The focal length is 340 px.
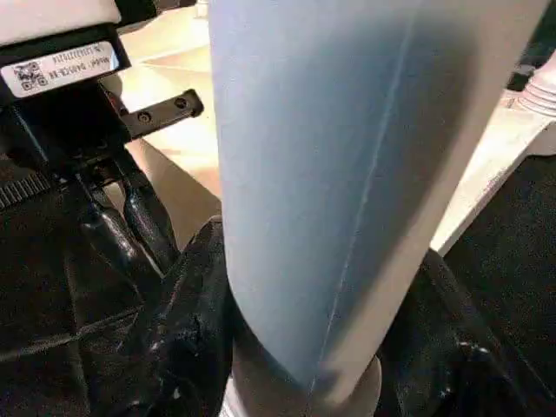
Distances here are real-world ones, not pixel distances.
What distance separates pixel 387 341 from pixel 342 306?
0.03 m

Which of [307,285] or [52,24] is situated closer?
[307,285]

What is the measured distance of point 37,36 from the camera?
0.13 m

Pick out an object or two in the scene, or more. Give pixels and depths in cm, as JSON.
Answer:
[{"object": "leg", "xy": [347, 175], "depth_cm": 4.8}]

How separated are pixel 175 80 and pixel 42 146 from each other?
0.759ft

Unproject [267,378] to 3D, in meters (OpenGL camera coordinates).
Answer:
(-0.002, -0.038, -0.078)

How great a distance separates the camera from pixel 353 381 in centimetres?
8.0

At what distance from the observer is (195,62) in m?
0.41

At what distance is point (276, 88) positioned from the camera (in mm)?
45

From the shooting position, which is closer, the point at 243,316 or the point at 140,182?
the point at 243,316

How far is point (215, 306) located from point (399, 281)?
0.115 ft

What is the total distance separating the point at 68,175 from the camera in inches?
7.00

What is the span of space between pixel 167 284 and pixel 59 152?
0.14 m

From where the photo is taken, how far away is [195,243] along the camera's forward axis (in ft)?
0.26

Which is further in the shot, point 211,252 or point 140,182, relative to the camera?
point 140,182

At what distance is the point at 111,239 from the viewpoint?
184 millimetres

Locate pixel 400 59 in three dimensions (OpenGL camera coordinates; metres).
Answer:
(0.014, 0.018, -0.040)

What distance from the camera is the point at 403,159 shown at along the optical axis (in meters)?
0.05
